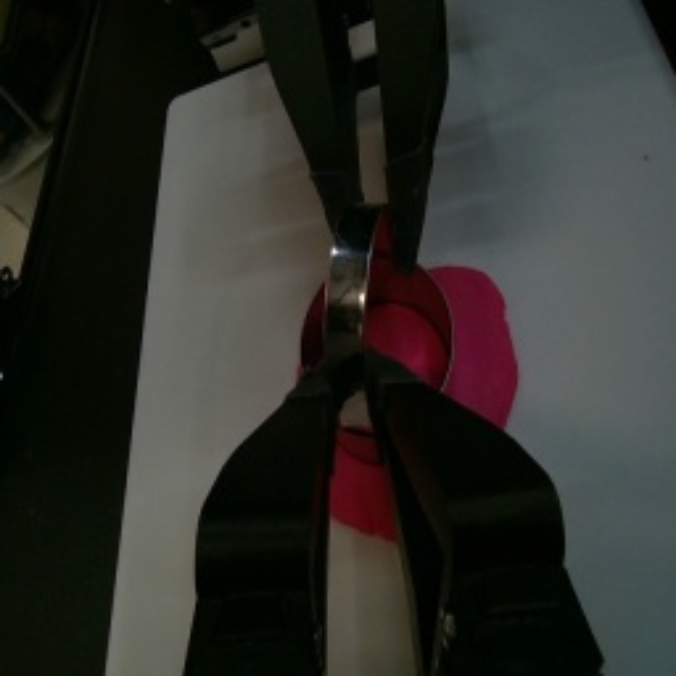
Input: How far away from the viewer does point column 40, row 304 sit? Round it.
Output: 22cm
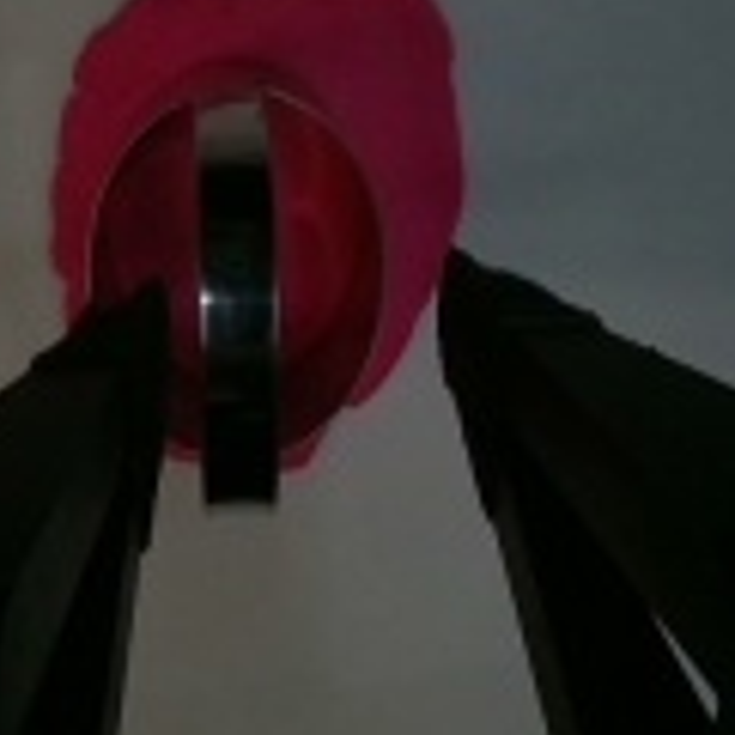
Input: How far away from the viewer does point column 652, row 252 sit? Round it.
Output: 24cm
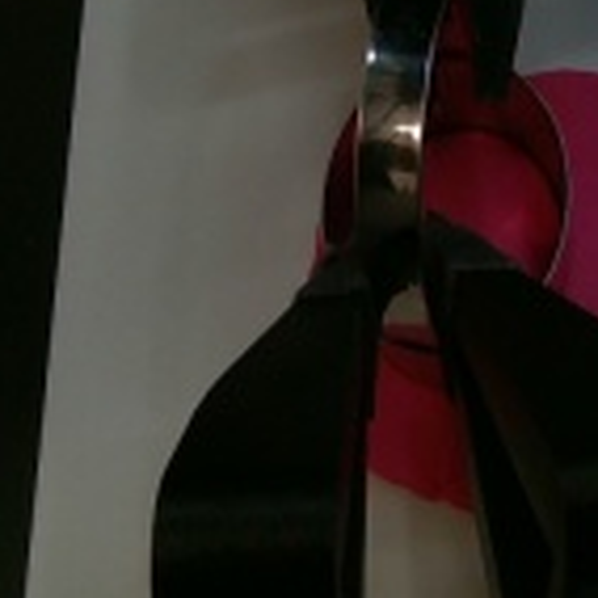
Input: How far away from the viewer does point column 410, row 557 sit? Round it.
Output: 15cm
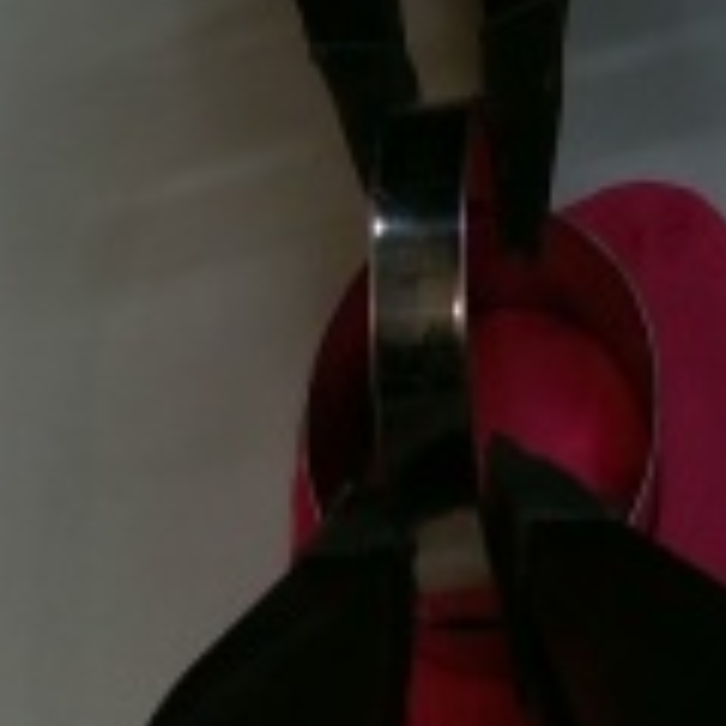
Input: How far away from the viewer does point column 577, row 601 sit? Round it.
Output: 10cm
